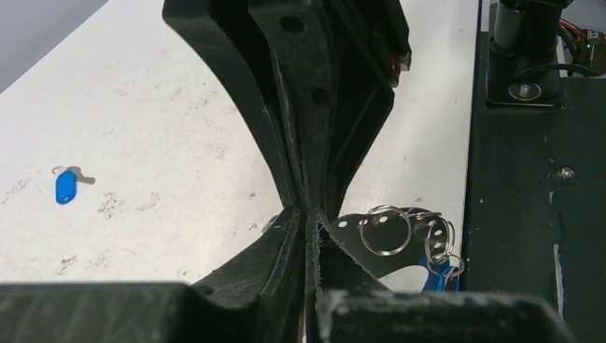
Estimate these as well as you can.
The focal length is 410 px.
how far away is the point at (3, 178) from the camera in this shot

49.9 cm

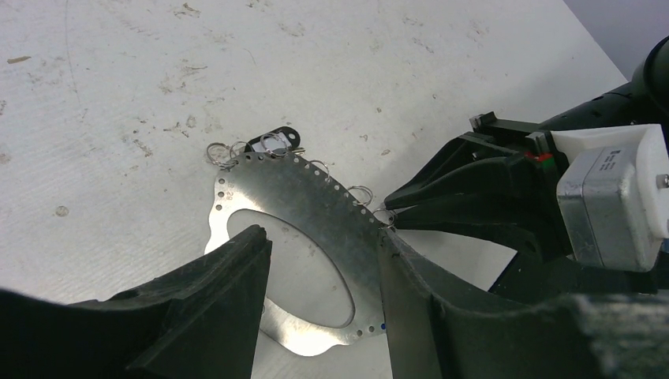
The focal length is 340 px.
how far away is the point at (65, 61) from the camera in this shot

23.4 cm

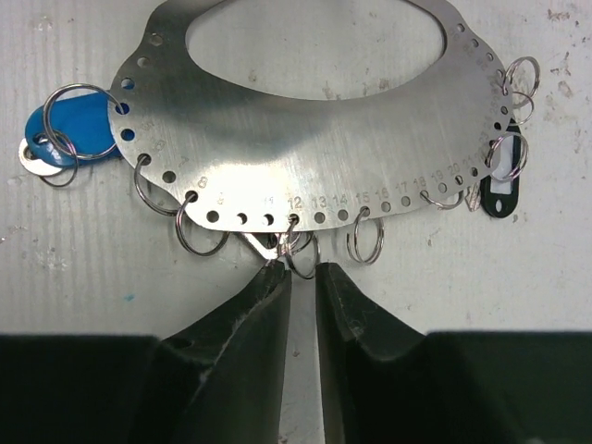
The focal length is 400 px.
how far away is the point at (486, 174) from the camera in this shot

17.7 cm

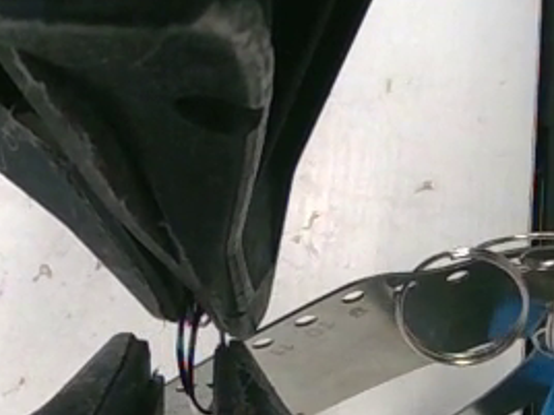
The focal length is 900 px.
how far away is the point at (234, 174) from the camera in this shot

9.9 cm

